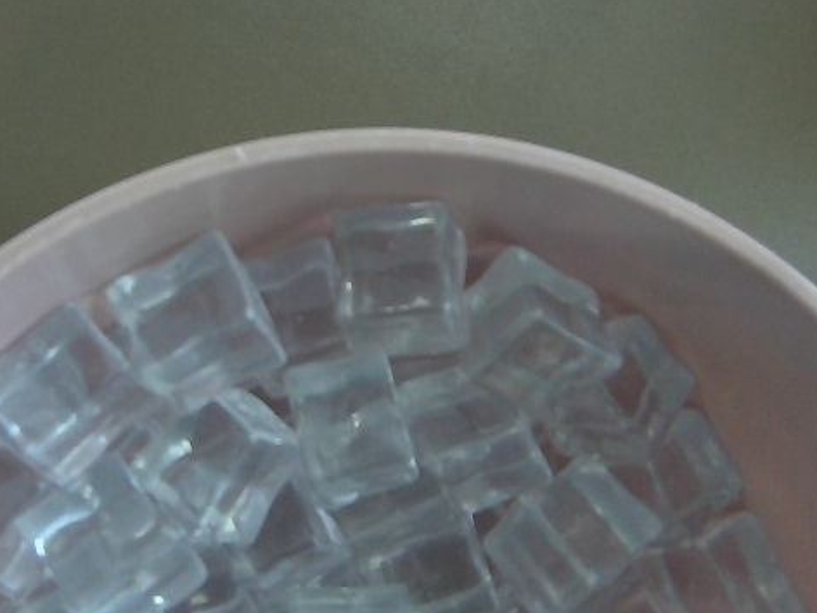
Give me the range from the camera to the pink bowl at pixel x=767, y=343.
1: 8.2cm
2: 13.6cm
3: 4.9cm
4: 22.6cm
2
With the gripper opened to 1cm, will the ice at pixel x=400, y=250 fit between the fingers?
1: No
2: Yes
1
